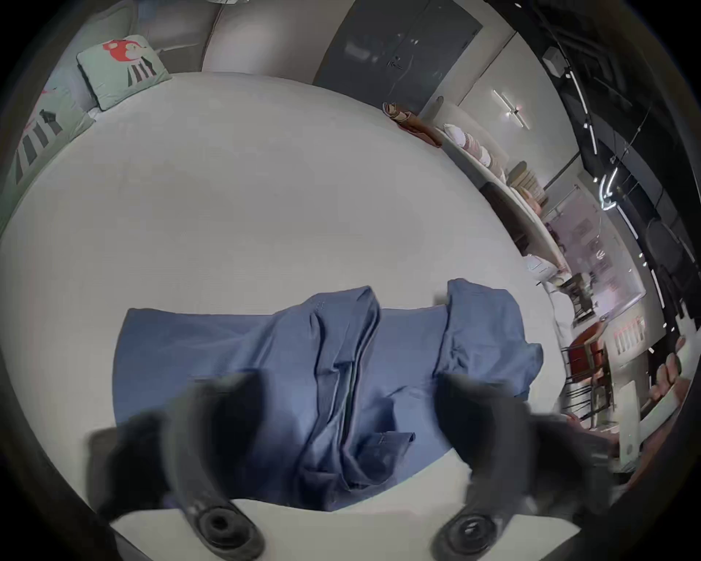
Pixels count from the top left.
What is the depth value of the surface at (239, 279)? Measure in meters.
0.149 m
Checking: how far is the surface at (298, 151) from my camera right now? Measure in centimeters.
28.3 cm
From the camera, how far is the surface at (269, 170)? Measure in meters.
0.231 m
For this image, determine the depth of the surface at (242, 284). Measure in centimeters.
14.9 cm
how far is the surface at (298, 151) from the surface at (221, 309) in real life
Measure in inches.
10.8 in
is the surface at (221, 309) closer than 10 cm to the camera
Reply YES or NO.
NO
